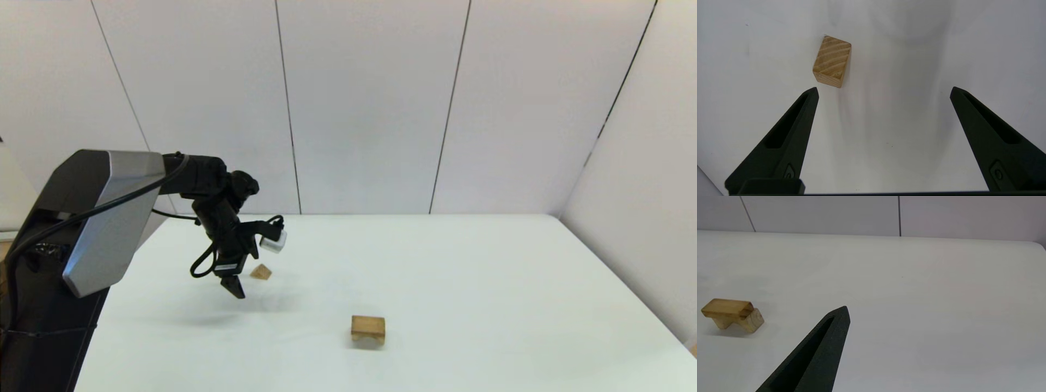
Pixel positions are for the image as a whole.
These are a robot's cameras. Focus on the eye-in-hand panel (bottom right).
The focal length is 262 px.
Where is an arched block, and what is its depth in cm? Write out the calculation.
Pixel: (749, 322)
Edges: (702, 311), (763, 318)
Size in pixels = sqrt((763 - 702)^2 + (318 - 311)^2) = 61 px
Real size ≈ 9.4 cm
Distance from the camera = focal length * real size / size in pixels = 262 * 9.4 / 61 = 40.4 cm
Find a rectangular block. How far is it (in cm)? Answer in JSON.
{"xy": [727, 307], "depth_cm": 40.6}
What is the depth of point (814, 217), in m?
0.655
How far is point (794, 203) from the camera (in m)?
0.634
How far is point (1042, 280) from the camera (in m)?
0.554
